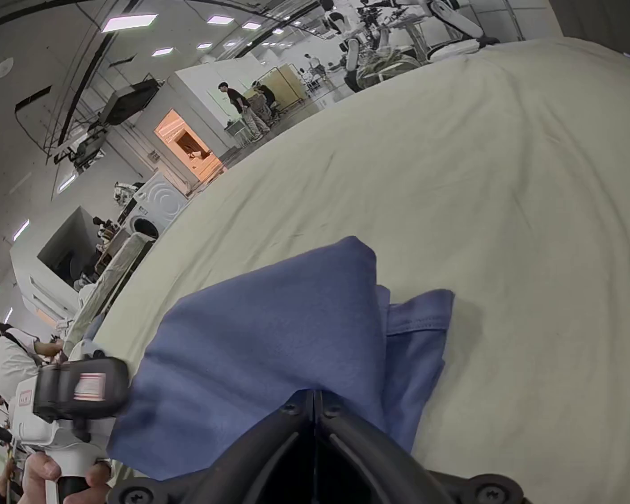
Which sits further from the lens, the surface at [161, 226] or the surface at [177, 149]?
[a] the surface at [161, 226]
[b] the surface at [177, 149]
-> [b]
What's the z-distance of the surface at [136, 193] from the camera?
[a] 8 ft
[b] 32 ft
[c] 16 ft
[d] 67 ft
-> [a]
Which is farther out, the surface at [422, 147] or the surface at [286, 212]?
[a] the surface at [422, 147]
[b] the surface at [286, 212]
-> [b]
Could you estimate how far the surface at [485, 103] is from the camera?
[a] 1 ft
[b] 2 ft
-> [a]
Calculate the distance from the surface at [143, 158] to the surface at [161, 226].
[a] 19 ft
[b] 35 ft
[c] 11 ft
-> [a]
